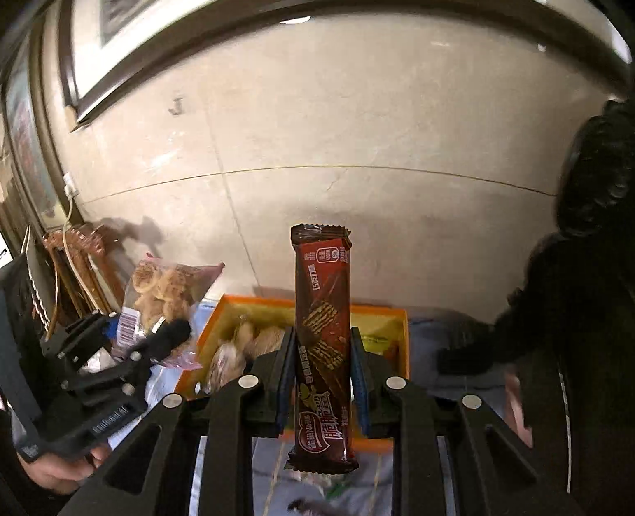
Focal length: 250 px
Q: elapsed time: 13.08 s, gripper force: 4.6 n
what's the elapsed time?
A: the elapsed time is 13.08 s.
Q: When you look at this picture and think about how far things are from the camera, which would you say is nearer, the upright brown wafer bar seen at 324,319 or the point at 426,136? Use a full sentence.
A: Of the upright brown wafer bar seen at 324,319 and the point at 426,136, the one in front from the camera's view is the upright brown wafer bar seen at 324,319.
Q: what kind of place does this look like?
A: it looks like an indoor room with a beige tiled wall and framed pictures hanging on it.
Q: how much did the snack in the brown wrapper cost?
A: i can't tell its price from the photo.
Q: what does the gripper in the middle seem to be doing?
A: it's holding up a packaged snack bar, probably to move it into or out of the box behind it.
